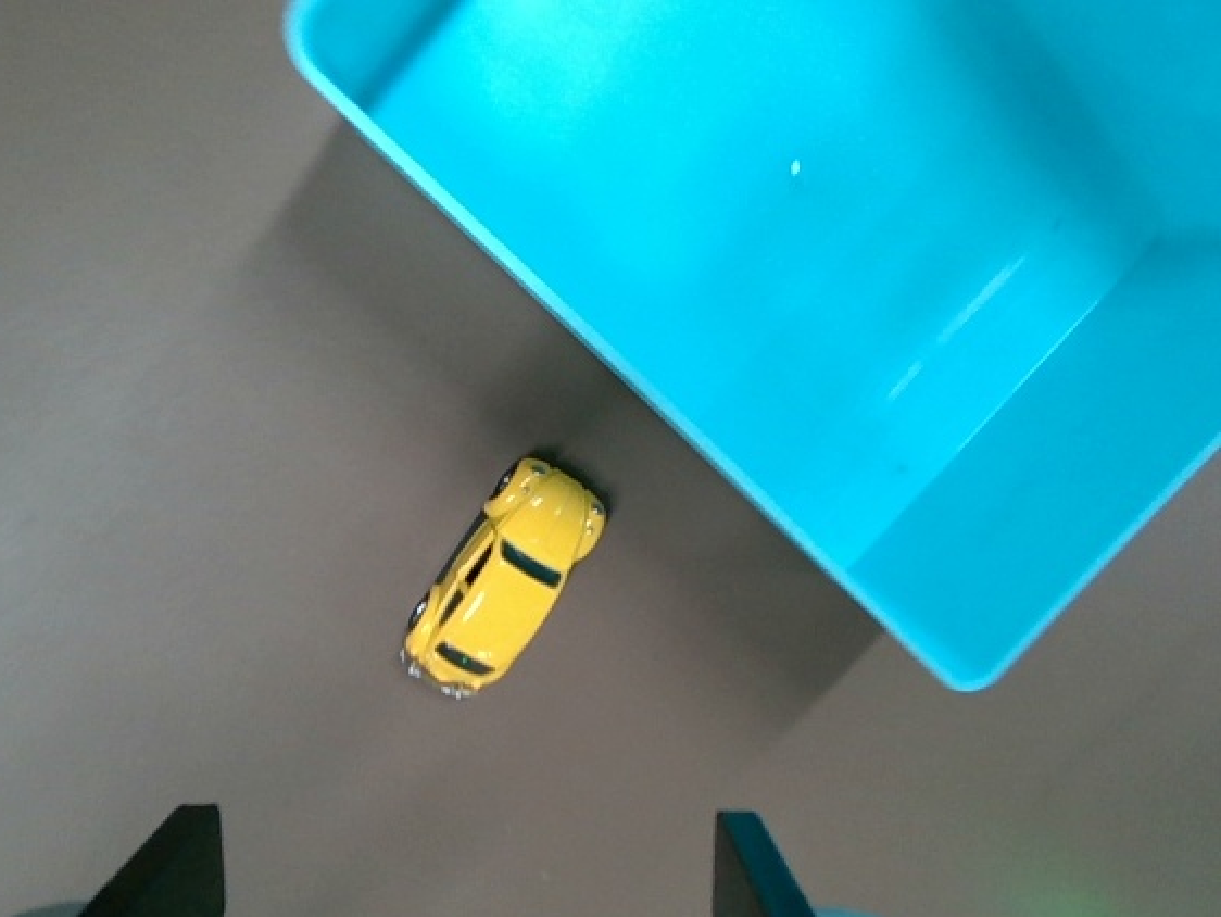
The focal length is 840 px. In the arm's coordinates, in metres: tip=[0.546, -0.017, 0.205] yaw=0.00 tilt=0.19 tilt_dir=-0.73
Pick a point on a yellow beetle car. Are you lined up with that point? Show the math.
Yellow beetle car: pixel (498, 585)
Where the gripper would land: (433, 548)
Error right in the picture ~ 0.025 m
Error up in the picture ~ -0.009 m
Picture right, in the arm's axes = (cos(yaw), sin(yaw)) = (cos(0.00), sin(0.00)) = (1.000, 0.000)
Picture up, in the arm's axes = (-sin(yaw), cos(yaw)) = (0.000, 1.000)
Move = error right * picture right + error up * picture up = 0.025 * (1.000, 0.000) + (-0.009) * (0.000, 1.000) = (0.025, -0.009) m
Target = tip + move = (0.546, -0.017) + (0.025, -0.009) = (0.571, -0.026) m
Length of the move = sqrt(0.025**2 + (-0.009)**2) = 0.027 m
Lined up (within 0.02 m)? 0.027 >= 0.02, so no
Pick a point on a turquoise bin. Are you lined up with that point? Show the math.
Turquoise bin: pixel (896, 244)
Where the gripper would land: (433, 548)
Error right in the picture ~ 0.206 m
Error up in the picture ~ 0.128 m
Picture right, in the arm's axes = (cos(yaw), sin(yaw)) = (cos(0.00), sin(0.00)) = (1.000, 0.000)
Picture up, in the arm's axes = (-sin(yaw), cos(yaw)) = (0.000, 1.000)
Move = error right * picture right + error up * picture up = 0.206 * (1.000, 0.000) + 0.128 * (0.000, 1.000) = (0.206, 0.128) m
Target = tip + move = (0.546, -0.017) + (0.206, 0.128) = (0.752, 0.111) m
Length of the move = sqrt(0.206**2 + 0.128**2) = 0.243 m
Lined up (within 0.02 m)? 0.243 >= 0.02, so no
